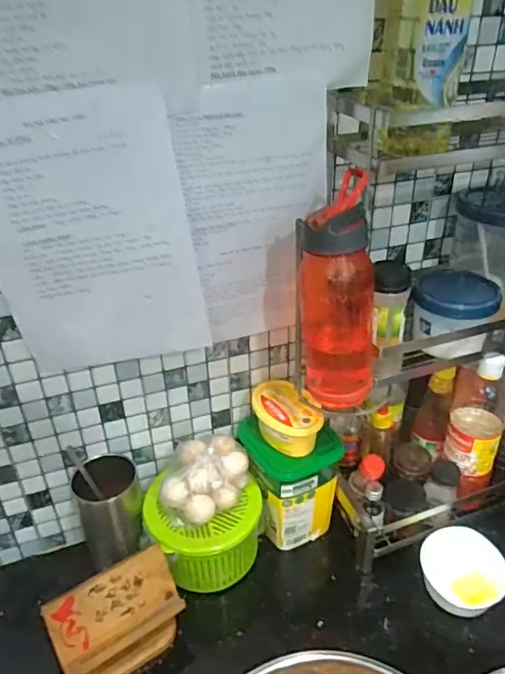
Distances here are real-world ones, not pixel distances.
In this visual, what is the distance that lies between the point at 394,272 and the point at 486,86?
0.958 feet

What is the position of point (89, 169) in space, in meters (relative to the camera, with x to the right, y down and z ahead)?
(-0.161, -0.165, 0.514)

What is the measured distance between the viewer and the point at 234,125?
0.537 meters

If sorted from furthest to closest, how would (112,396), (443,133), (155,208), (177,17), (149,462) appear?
(149,462), (112,396), (443,133), (155,208), (177,17)

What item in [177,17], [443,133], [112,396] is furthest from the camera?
[112,396]

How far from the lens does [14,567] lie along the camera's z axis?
776mm

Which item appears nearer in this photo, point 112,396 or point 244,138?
point 244,138

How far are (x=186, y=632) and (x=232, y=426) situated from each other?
277 mm

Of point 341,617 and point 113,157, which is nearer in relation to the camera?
point 113,157

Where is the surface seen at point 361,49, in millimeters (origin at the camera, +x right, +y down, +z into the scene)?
(113, -298, 540)

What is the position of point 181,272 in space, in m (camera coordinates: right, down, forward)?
(-0.078, -0.071, 0.573)

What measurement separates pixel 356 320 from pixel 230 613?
0.443 m

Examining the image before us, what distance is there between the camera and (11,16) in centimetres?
44.7

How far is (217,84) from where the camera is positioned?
0.515 meters

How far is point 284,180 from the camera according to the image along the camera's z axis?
22.90 inches

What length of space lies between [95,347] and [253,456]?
26.4 cm

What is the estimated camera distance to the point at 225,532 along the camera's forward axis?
67.7 cm

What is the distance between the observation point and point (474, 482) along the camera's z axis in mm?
769

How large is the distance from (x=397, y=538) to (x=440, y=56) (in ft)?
2.009

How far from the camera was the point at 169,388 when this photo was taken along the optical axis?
71.3cm

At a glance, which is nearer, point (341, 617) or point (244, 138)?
point (244, 138)

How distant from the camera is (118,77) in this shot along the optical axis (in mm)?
481

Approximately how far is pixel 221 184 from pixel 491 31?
0.386 m
